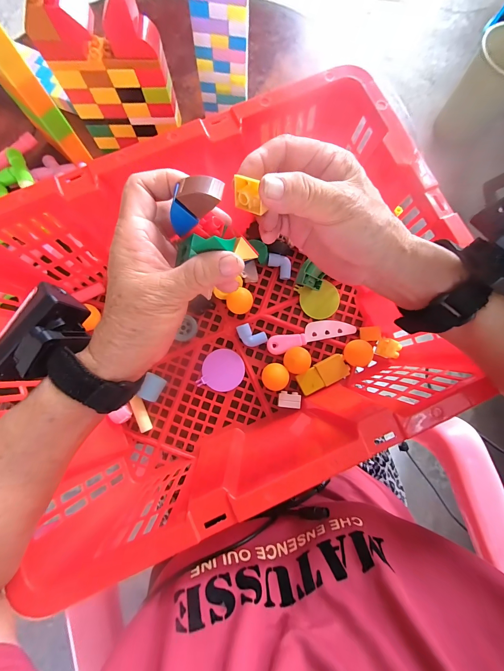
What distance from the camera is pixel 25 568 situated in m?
0.214

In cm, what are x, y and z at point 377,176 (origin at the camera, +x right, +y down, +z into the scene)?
(13.2, -16.8, 29.3)

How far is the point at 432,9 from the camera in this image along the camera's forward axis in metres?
1.122

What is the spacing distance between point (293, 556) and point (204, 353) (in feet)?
0.816

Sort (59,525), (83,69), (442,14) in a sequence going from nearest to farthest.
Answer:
(59,525)
(83,69)
(442,14)

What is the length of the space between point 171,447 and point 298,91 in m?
0.438

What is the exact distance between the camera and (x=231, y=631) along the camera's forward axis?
19.5cm

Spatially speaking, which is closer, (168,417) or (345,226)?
(345,226)

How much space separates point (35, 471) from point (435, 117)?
61.71 inches

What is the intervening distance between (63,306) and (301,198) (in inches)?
6.73

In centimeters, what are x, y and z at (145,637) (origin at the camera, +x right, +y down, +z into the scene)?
(-7.7, 21.8, 20.1)

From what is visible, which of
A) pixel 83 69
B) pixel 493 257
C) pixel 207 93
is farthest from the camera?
pixel 207 93

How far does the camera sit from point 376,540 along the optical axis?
9.28 inches

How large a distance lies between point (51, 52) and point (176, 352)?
0.359 m

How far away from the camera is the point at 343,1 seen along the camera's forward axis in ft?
3.649

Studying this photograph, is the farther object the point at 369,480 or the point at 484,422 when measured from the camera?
the point at 484,422

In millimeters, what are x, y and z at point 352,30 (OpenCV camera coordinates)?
(402, -1219, 1109)

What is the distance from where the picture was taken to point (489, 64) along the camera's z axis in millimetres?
852

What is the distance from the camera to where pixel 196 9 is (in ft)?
1.095

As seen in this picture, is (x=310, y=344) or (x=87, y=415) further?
(x=310, y=344)

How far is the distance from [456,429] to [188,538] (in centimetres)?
35.4

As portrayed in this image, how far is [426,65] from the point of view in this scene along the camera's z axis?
3.573ft

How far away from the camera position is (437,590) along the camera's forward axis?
7.68 inches
